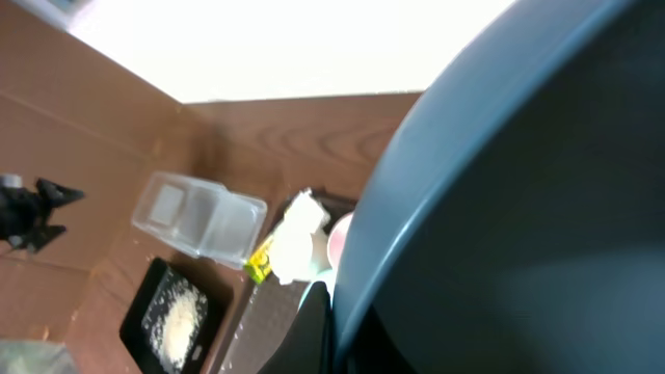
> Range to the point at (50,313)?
0.97 m
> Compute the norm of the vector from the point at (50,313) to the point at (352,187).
1.01 m
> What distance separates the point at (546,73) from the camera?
0.04 m
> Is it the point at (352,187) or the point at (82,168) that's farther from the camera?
the point at (82,168)
